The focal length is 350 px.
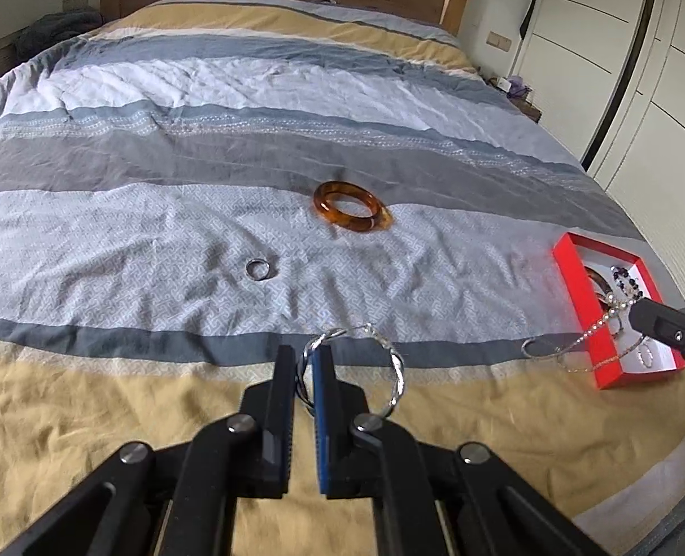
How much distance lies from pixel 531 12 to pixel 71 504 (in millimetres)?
2430

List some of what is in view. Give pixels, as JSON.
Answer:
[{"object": "twisted silver bangle", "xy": [398, 369]}]

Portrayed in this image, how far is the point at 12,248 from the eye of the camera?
0.741 ft

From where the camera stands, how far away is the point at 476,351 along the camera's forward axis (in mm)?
287

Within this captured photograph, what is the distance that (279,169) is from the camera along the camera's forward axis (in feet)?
1.27

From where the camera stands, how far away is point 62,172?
0.31 m

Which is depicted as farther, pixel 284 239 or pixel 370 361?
pixel 284 239

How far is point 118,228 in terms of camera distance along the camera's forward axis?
10.92 inches

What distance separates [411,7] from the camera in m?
1.34

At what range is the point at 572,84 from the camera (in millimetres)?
1292

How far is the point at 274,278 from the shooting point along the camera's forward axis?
0.28m

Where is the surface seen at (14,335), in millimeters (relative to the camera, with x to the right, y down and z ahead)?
(-256, 50, 179)

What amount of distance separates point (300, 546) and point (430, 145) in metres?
0.57

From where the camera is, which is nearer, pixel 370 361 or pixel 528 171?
pixel 370 361

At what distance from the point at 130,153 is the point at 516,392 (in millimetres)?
506

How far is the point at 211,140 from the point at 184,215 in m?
0.17

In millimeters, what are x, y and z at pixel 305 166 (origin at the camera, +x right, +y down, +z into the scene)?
(-43, -135, 406)

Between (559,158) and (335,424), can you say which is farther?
(559,158)
